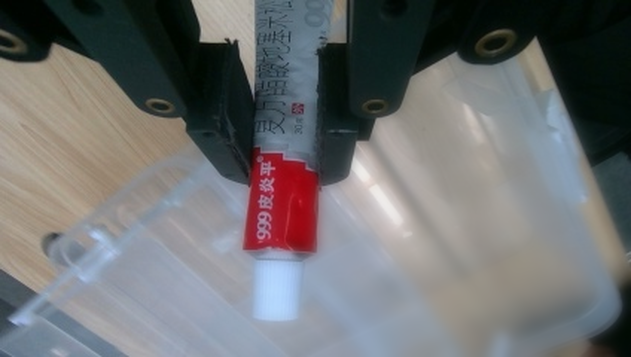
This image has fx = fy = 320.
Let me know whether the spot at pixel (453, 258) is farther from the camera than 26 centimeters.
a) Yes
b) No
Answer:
a
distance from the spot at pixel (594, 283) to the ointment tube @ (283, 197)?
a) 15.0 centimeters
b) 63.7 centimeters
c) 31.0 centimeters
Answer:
c
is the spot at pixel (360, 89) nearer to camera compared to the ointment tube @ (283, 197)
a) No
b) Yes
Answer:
b
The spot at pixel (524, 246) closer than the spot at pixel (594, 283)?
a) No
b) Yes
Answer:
a
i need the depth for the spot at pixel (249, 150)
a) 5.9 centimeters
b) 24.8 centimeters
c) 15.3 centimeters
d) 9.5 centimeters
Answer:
d
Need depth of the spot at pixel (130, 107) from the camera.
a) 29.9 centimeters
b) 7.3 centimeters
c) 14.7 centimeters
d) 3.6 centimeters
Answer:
a
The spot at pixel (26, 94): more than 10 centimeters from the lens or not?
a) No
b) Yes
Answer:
b
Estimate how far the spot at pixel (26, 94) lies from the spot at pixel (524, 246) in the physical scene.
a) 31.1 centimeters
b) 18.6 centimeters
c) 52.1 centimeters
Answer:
c
